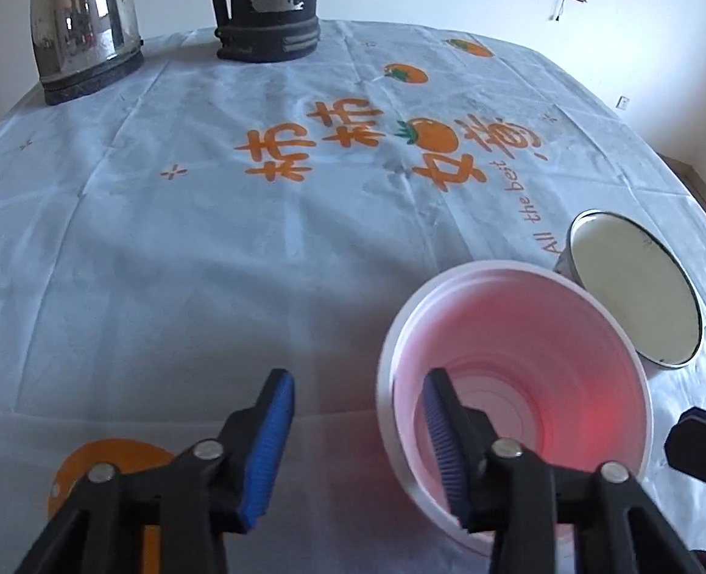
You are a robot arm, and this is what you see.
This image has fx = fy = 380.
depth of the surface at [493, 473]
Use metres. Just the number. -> 0.072
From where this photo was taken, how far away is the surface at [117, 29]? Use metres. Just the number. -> 0.325
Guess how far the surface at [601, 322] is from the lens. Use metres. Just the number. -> 0.134
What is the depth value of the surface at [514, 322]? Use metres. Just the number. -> 0.155
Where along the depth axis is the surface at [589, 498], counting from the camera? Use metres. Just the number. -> 0.062
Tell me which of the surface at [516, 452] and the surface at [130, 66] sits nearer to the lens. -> surface at [516, 452]
